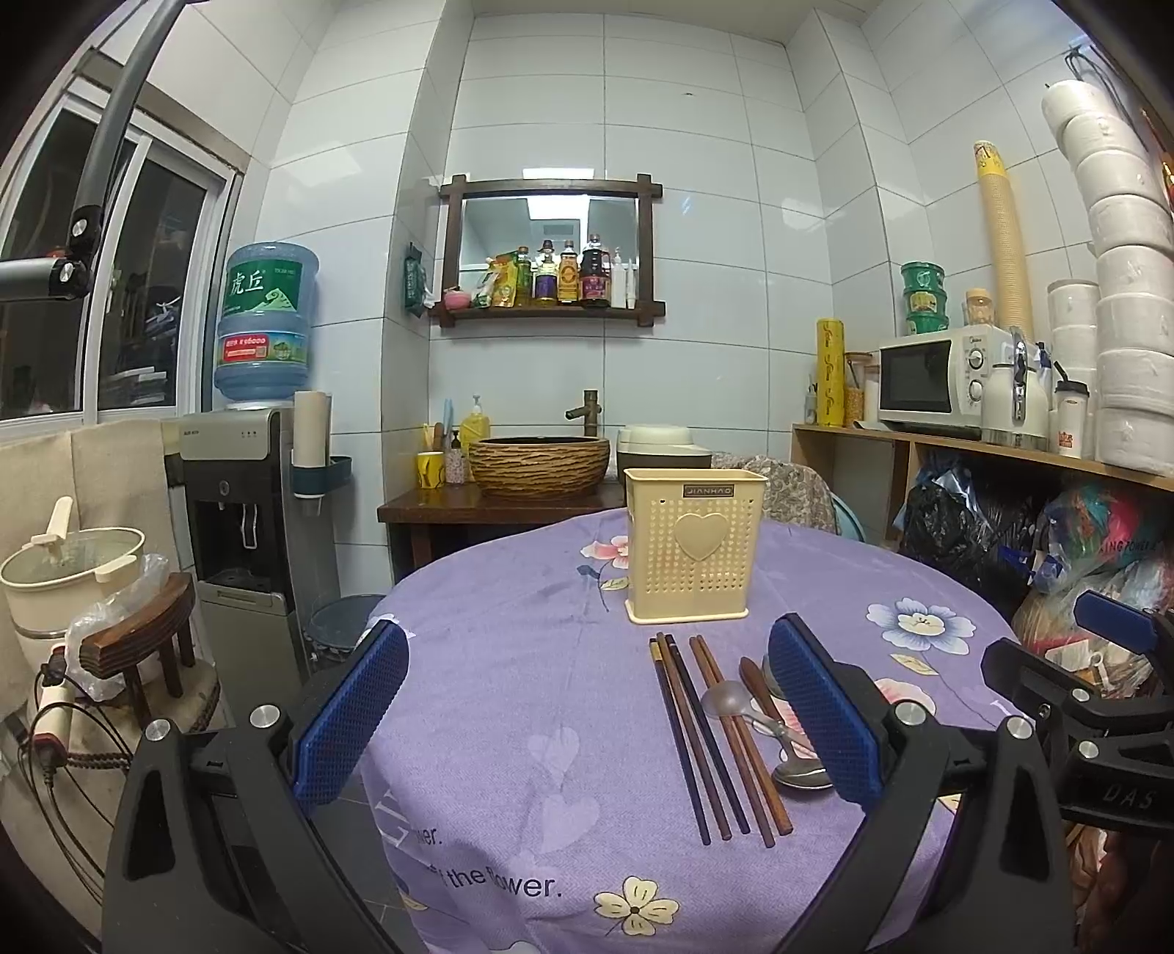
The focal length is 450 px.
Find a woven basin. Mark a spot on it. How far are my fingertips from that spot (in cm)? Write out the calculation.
Where the fingertips would meet: at (587, 609), depth ~ 13.1 cm
Woven basin: at (507, 465), depth ~ 106.6 cm
Forward = object depth - fingertip depth = 106.6 - 13.1 = 93.5 cm
Right of the fingertips ~ -19.4 cm
Down from the fingertips ~ -9.9 cm
Straight-line distance = sqrt(forward**2 + right**2 + down**2) = sqrt(93.5**2 + (-19.4)**2 + (-9.9)**2) = 96.0 cm
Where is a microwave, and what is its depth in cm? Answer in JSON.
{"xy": [935, 376], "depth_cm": 85.8}
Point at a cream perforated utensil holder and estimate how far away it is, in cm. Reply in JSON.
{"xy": [690, 521], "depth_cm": 43.3}
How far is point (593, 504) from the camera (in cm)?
105.9
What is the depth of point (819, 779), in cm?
19.4
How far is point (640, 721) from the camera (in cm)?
29.5
